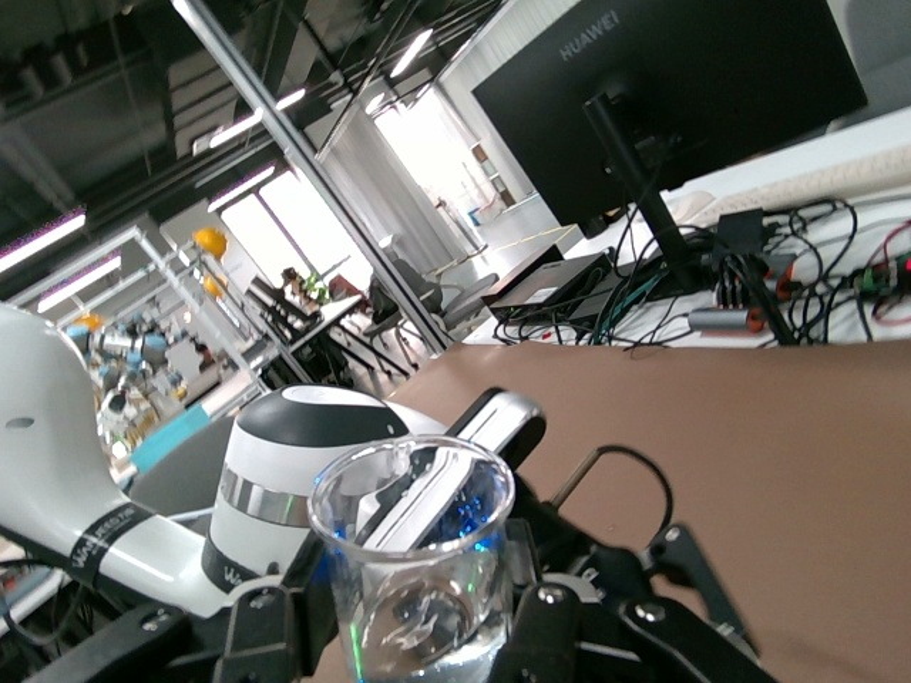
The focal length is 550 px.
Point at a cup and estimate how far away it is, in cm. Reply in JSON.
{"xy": [409, 511], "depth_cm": 16.1}
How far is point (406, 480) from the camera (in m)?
0.164
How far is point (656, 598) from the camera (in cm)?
11.0
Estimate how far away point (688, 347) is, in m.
0.712
